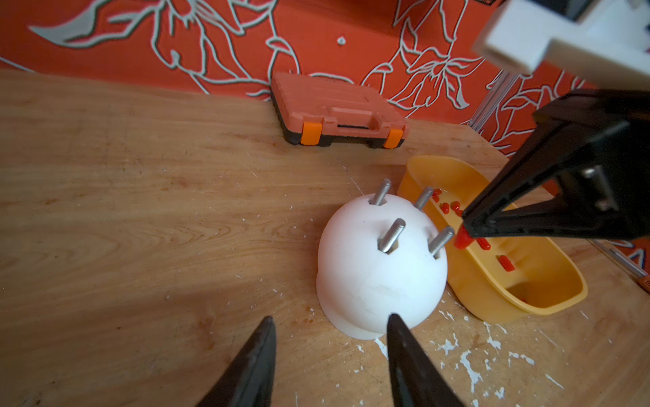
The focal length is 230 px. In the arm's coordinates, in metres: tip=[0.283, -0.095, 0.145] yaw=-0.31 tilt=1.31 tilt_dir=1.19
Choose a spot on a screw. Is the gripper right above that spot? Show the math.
Screw: pixel (398, 226)
Going straight down, the gripper lands at: (287, 390)
Offset right in the picture ≈ 0.049 m
Offset up in the picture ≈ 0.065 m
Picture right, in the arm's axes = (cos(yaw), sin(yaw)) = (cos(-0.31), sin(-0.31)) = (0.952, -0.305)
Picture up, in the arm's axes = (-sin(yaw), cos(yaw)) = (0.305, 0.952)
Move = offset right × picture right + offset up × picture up = 0.049 × (0.952, -0.305) + 0.065 × (0.305, 0.952) = (0.066, 0.047) m
Target = tip + move = (0.283, -0.095) + (0.066, 0.047) = (0.349, -0.048) m
Length of the move = √(0.066² + 0.047²) = 0.081 m
Lined up (within 0.02 m)? 0.081 ≥ 0.02, so no
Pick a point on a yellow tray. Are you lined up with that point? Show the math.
Yellow tray: pixel (545, 286)
Going straight down, the gripper lands at: (287, 390)
Offset right in the picture ≈ 0.328 m
Offset up in the picture ≈ 0.114 m
Picture right, in the arm's axes = (cos(yaw), sin(yaw)) = (cos(-0.31), sin(-0.31)) = (0.952, -0.305)
Picture up, in the arm's axes = (-sin(yaw), cos(yaw)) = (0.305, 0.952)
Move = offset right × picture right + offset up × picture up = 0.328 × (0.952, -0.305) + 0.114 × (0.305, 0.952) = (0.347, 0.008) m
Target = tip + move = (0.283, -0.095) + (0.347, 0.008) = (0.630, -0.087) m
Length of the move = √(0.347² + 0.008²) = 0.347 m
Lined up (within 0.02 m)? 0.347 ≥ 0.02, so no
